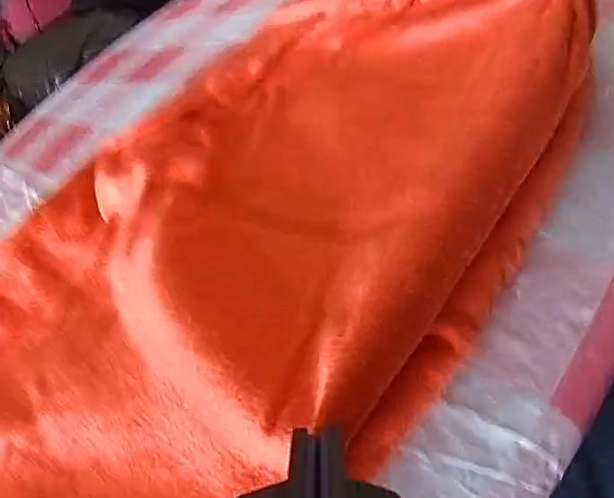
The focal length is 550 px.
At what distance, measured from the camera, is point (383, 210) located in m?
0.190

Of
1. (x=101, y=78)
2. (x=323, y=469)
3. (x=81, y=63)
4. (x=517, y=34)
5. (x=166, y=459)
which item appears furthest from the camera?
(x=81, y=63)

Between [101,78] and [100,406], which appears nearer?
[100,406]

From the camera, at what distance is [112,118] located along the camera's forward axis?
1.341 ft

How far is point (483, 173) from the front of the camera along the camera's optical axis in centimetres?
17.8

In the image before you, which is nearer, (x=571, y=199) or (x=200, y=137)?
(x=571, y=199)

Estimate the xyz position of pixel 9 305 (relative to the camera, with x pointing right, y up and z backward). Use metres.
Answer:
(-0.151, -0.025, -0.253)

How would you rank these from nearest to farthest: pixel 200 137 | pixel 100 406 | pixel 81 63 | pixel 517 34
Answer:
1. pixel 100 406
2. pixel 517 34
3. pixel 200 137
4. pixel 81 63

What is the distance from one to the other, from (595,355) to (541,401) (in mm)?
21

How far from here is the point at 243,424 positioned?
157 mm

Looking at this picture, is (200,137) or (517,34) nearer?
(517,34)

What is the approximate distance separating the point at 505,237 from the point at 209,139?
15.2 cm

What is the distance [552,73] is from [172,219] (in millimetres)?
166

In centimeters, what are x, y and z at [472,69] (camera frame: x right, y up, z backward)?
(7.0, 7.8, -22.4)

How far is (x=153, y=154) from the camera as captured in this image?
0.858ft

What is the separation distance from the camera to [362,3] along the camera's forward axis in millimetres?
306

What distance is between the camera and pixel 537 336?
0.151m

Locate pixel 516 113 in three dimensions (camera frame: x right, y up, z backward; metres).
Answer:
(0.076, 0.051, -0.191)

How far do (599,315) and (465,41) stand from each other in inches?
5.99

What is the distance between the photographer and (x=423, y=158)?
20.0 cm

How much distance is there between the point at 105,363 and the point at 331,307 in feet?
0.311

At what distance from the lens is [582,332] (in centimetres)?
14.5

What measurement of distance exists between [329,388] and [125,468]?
7.7cm
